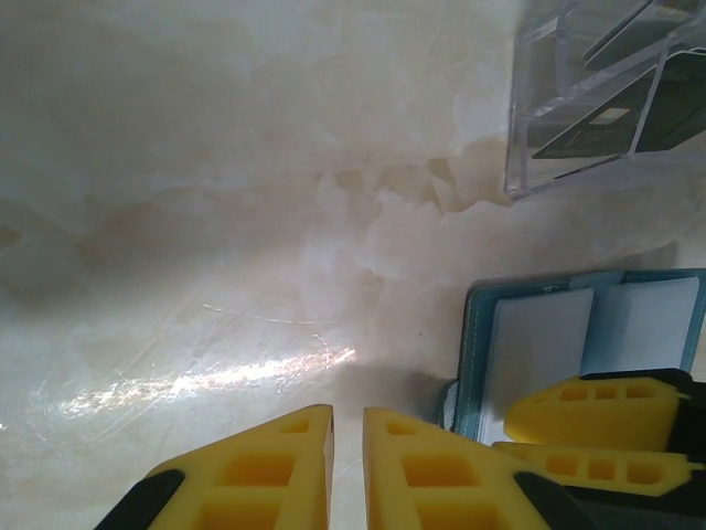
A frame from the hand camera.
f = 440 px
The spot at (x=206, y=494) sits 5.8cm from the camera.
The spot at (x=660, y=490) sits 12.0cm from the camera.
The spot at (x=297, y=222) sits 13.6cm from the camera.
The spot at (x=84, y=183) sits 10.8cm from the camera.
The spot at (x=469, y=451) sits 7.0cm from the camera.
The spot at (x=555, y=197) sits 18.6cm from the camera.
